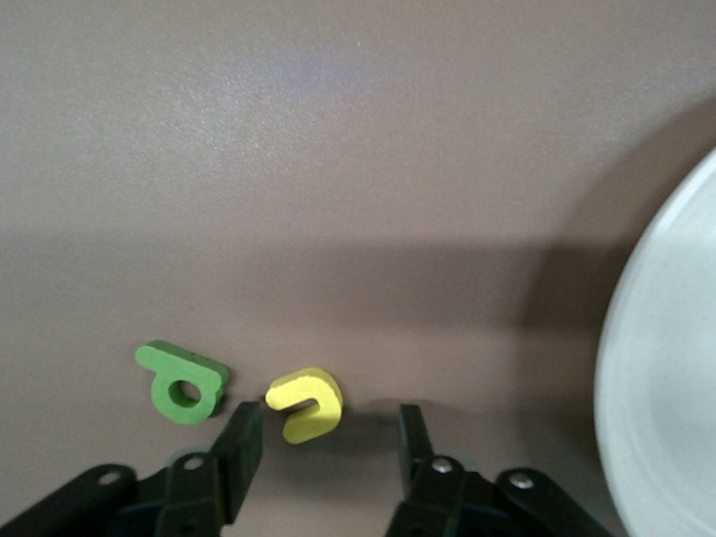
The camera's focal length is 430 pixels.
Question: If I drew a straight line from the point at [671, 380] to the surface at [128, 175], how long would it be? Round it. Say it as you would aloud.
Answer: Eight inches.

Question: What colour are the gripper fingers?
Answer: Black

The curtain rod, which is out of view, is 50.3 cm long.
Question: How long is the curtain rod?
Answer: 50.3 cm

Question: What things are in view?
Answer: A green letter-shaped piece, a yellow letter-shaped piece, part of a round white object and two black gripper fingers are on or above a plain surface.

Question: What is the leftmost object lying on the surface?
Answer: A green letter-shaped piece, like a b, p, d or q

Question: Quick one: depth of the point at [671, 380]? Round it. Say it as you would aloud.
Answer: Six inches.

